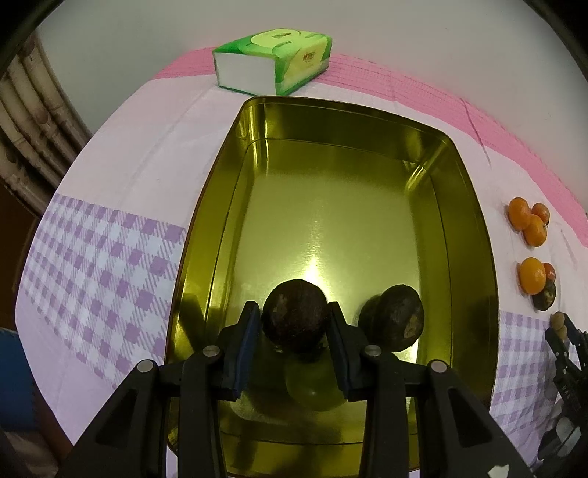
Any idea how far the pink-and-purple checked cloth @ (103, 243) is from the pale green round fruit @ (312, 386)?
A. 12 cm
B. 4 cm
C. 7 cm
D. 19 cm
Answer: D
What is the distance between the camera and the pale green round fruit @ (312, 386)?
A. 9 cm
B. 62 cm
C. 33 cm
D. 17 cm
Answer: A
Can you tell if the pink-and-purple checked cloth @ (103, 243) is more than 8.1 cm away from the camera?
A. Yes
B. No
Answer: A
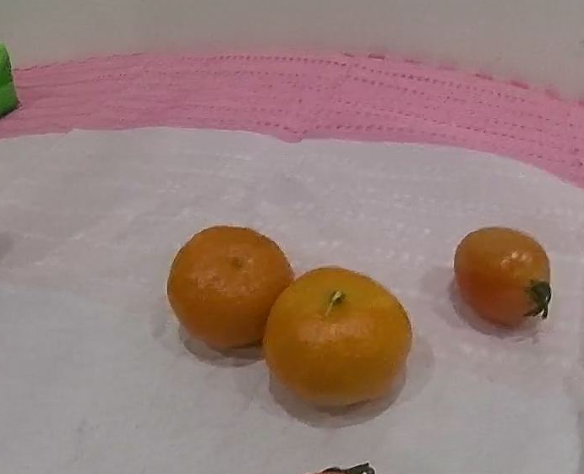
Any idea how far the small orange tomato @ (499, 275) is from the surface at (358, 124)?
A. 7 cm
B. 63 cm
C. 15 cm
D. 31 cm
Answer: C
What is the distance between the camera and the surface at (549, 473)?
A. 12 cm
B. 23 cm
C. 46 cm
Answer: A
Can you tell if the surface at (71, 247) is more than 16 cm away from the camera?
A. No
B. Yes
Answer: B
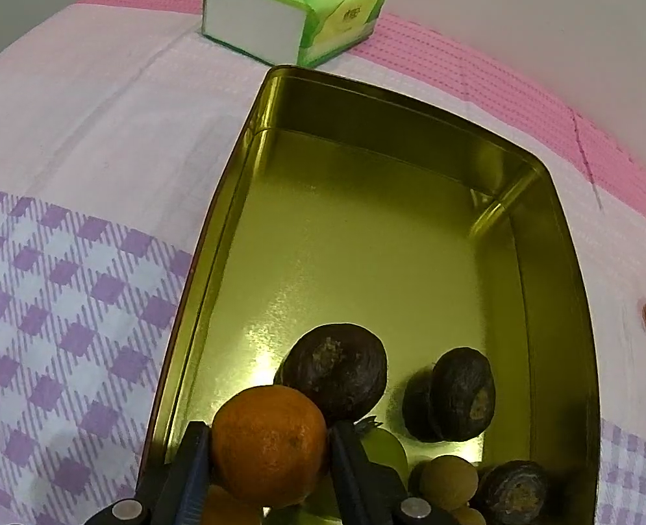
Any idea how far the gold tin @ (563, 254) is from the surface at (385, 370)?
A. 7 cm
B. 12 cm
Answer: B
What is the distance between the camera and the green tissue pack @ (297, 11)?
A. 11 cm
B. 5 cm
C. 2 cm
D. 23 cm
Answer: D
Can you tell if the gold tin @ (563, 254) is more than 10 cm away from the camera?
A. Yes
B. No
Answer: A
